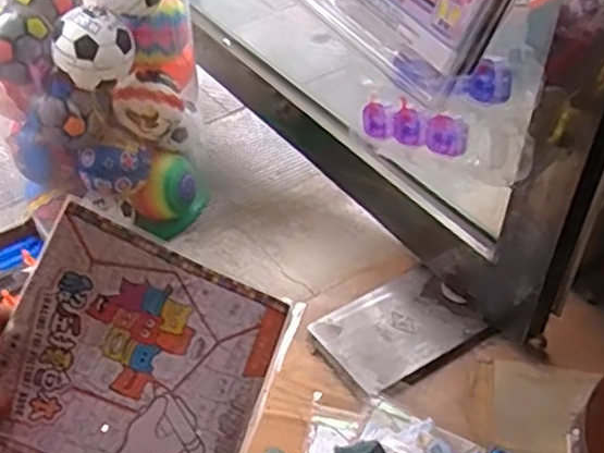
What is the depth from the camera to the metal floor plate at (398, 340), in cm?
93.6
